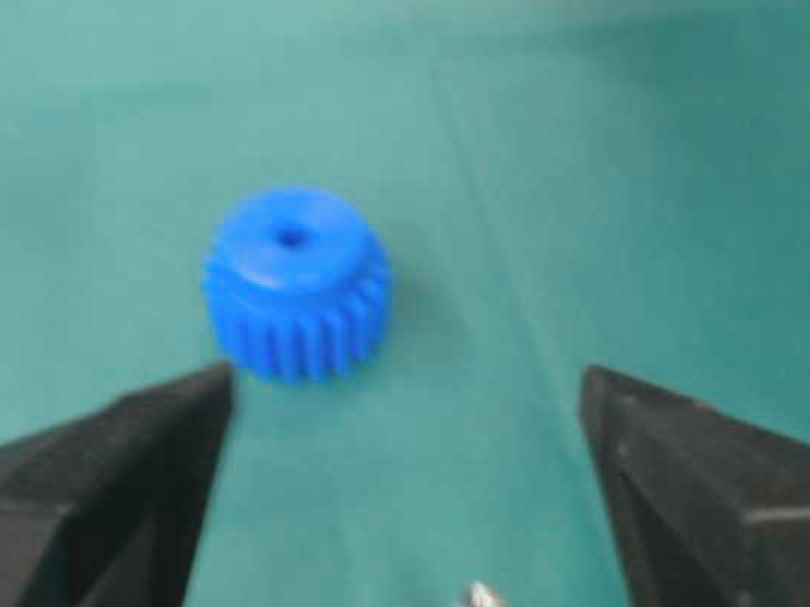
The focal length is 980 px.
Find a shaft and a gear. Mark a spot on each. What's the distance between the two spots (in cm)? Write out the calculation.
Shaft: at (480, 604), depth ≈ 25.8 cm
Gear: at (295, 280), depth ≈ 32.0 cm
Difference in the image plane ≈ 10.7 cm
Depth difference = 32.0 − 25.8 = 6.2 cm
Straight-line distance = √(difference in the image plane² + depth difference²) = √(10.7² + 6.2²) = 12.4 cm
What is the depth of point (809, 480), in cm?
10.3
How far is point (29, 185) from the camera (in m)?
0.41
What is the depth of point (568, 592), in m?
0.30
